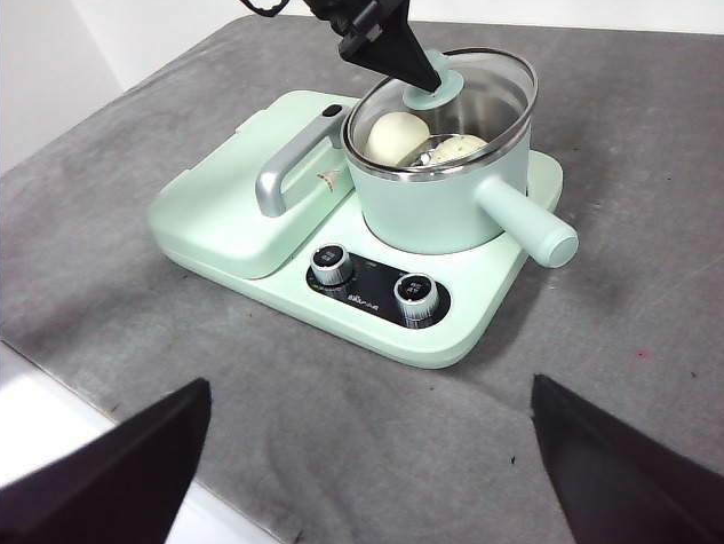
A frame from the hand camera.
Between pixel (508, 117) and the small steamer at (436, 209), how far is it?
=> 3.8 in
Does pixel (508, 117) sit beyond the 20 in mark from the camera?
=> No
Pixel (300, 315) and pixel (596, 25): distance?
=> 25.2 in
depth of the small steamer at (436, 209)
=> 15.7 in
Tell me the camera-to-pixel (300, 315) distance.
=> 17.6 in
